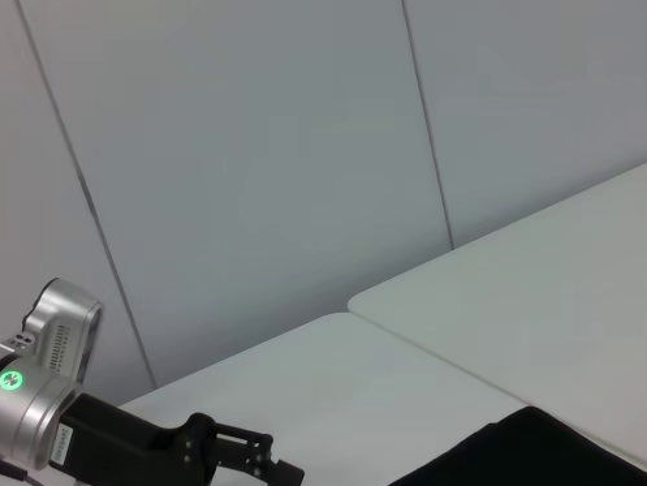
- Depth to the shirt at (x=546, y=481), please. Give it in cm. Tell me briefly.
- Estimated at 52.3 centimetres.
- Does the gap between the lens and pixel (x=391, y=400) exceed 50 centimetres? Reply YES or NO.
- YES.
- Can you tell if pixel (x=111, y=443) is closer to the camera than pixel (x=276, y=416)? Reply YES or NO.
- YES.
